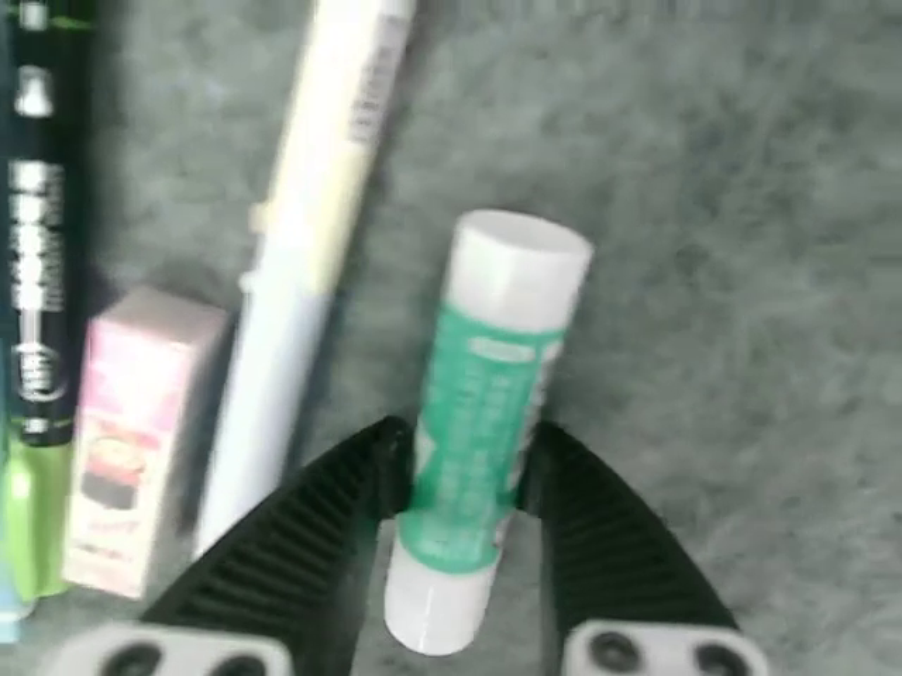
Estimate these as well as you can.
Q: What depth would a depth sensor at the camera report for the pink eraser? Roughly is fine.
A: 11 cm
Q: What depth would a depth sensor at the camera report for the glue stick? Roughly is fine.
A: 10 cm
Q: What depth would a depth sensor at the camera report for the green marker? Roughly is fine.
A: 10 cm
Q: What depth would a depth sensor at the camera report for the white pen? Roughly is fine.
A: 9 cm
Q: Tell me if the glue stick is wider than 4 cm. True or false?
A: False
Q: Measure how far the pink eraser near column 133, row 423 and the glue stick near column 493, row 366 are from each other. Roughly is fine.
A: 6 cm
